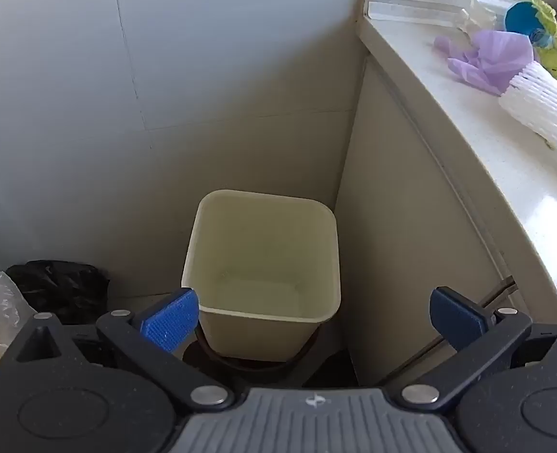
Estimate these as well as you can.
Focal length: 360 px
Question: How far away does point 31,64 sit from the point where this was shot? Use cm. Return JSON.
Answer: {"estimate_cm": 36.4}

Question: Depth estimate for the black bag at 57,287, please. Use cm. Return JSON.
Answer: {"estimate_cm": 75.7}

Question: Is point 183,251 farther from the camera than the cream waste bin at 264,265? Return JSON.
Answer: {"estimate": true}

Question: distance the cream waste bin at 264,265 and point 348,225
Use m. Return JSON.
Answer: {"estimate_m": 0.182}

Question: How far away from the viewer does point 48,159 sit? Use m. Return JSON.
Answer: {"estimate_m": 0.504}

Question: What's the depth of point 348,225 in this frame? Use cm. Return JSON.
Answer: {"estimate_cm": 68.6}

